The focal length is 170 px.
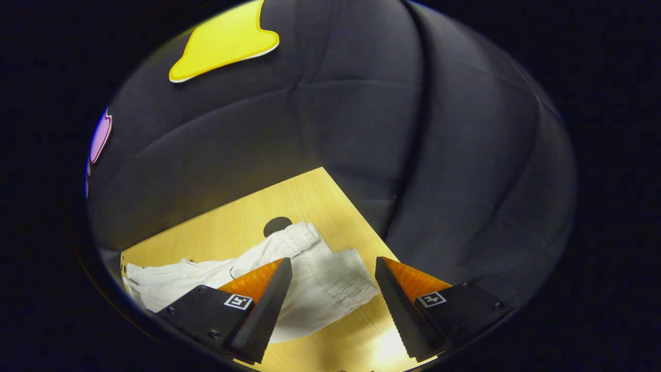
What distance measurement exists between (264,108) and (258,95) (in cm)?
2.7

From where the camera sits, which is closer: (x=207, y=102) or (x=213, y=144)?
(x=207, y=102)

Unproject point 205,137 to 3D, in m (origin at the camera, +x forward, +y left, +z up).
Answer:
(0.212, 0.220, 0.103)

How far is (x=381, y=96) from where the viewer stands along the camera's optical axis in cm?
26.9

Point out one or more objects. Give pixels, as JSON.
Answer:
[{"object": "gathered waist", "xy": [341, 268]}]

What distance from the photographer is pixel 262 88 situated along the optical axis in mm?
193

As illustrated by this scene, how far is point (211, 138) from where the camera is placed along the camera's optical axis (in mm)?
220

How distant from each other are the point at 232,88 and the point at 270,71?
6.4cm

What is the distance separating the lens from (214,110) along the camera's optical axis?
184 mm

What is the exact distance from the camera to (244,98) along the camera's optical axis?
0.194m

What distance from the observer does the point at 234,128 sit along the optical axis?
0.227 m

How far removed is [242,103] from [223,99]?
0.035 meters

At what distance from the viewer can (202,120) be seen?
18.5 centimetres

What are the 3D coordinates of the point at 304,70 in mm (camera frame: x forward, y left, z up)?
(195, 43, 215)

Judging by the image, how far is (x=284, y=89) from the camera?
0.210 metres
